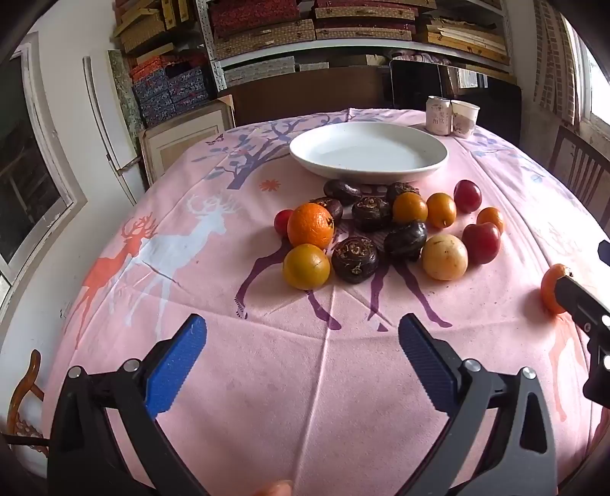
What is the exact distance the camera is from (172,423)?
116 millimetres

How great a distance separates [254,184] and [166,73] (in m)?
1.407

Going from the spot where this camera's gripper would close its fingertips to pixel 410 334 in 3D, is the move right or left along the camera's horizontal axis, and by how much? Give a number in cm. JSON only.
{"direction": "right", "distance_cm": 5.0}

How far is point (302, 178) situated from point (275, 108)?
1.019 m

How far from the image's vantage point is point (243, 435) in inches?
4.39

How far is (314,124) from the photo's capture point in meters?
0.541

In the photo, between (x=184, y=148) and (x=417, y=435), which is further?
(x=184, y=148)

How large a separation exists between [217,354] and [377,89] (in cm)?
134.8

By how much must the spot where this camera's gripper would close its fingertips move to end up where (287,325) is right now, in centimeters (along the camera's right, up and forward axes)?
(-1.1, -2.2, 4.2)

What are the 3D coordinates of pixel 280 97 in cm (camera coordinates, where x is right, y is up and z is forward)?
(-11.3, 81.9, 106.0)

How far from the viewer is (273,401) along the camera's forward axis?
129 millimetres

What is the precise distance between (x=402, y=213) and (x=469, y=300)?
0.104 m

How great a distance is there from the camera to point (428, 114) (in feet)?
1.372

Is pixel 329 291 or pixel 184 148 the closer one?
pixel 329 291

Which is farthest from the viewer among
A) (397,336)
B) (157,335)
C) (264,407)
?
(157,335)

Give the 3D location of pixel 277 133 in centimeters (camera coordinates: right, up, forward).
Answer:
(-6.0, 29.3, 53.2)

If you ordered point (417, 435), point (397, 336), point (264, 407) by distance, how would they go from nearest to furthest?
1. point (417, 435)
2. point (264, 407)
3. point (397, 336)

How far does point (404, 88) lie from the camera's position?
906mm

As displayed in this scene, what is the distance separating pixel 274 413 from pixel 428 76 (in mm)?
2878

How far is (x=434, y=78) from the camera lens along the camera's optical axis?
5.607ft

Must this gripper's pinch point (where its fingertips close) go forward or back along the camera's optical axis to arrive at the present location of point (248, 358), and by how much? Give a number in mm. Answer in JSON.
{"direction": "forward", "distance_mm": 25}

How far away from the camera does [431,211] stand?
0.212 m

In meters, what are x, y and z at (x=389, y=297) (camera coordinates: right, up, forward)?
(0.070, -0.037, 0.177)

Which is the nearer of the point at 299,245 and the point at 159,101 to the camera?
the point at 299,245

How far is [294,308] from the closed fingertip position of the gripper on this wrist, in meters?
0.055

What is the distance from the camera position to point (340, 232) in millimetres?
240

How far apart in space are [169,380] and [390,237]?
0.187 metres
